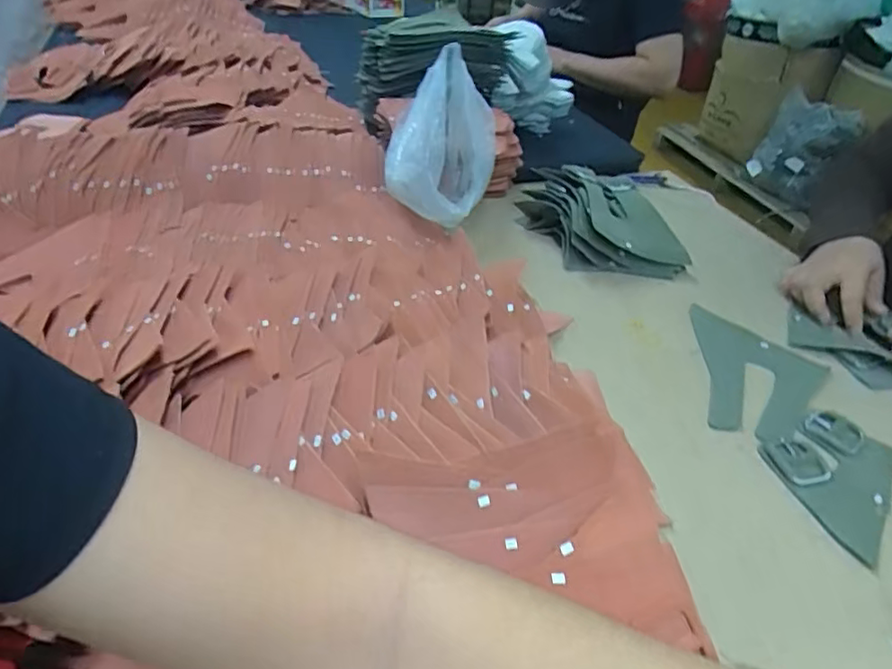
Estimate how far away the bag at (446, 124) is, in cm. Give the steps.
Edge pixels: (464, 61), (389, 193)
Actual size ≈ 19.2 cm
Apparent size = sqrt((464 - 389)^2 + (193 - 61)^2) = 152 px
Focal length ≈ 600 px
Distance from the camera = focal length * actual size / apparent size = 600 * 19.2 / 152 = 75.8 cm
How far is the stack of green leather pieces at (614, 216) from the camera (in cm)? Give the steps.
Edge pixels: (520, 221), (676, 236)
Actual size ≈ 20.3 cm
Apparent size = sqrt((676 - 520)^2 + (236 - 221)^2) = 157 px
Distance from the camera = focal length * actual size / apparent size = 600 * 20.3 / 157 = 77.6 cm
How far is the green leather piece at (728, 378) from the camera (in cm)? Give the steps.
Edge pixels: (689, 311), (827, 378)
Actual size ≈ 15.8 cm
Apparent size = sqrt((827 - 689)^2 + (378 - 311)^2) = 153 px
Distance from the camera = focal length * actual size / apparent size = 600 * 15.8 / 153 = 62.0 cm
